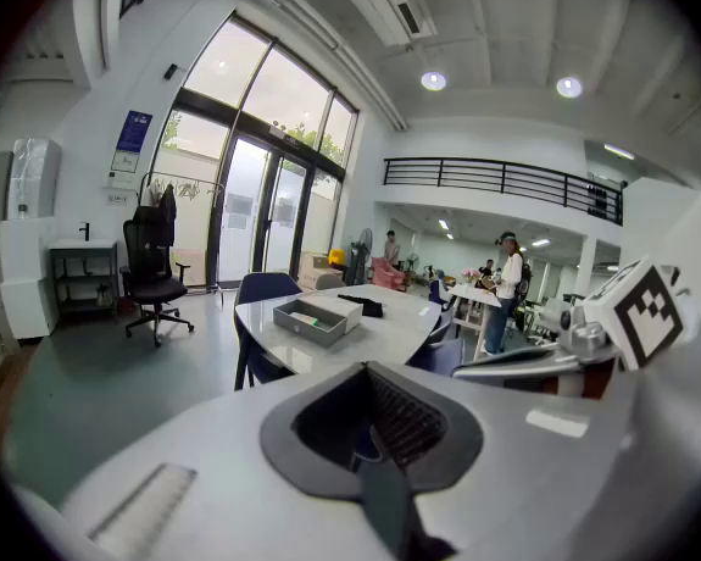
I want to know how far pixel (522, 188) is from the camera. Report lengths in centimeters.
253.2 cm
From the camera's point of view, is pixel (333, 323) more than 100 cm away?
no
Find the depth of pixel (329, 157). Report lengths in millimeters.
3398 mm
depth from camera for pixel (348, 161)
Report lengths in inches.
145.3 in
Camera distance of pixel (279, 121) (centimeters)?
234.0 cm
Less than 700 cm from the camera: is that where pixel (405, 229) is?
yes
